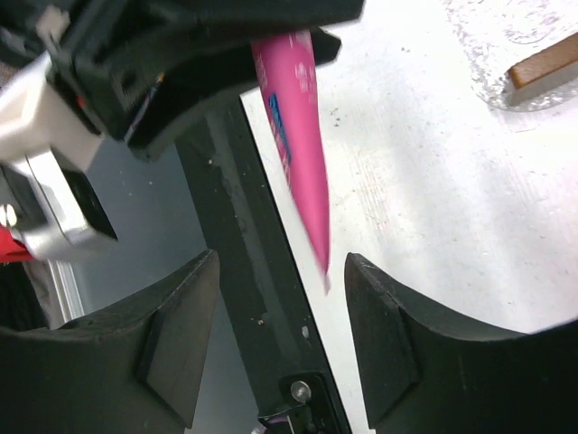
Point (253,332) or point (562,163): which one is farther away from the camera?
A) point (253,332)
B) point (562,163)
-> A
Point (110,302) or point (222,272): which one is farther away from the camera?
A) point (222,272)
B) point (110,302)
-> B
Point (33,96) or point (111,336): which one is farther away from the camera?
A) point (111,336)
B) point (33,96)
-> B
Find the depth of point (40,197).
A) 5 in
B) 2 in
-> A
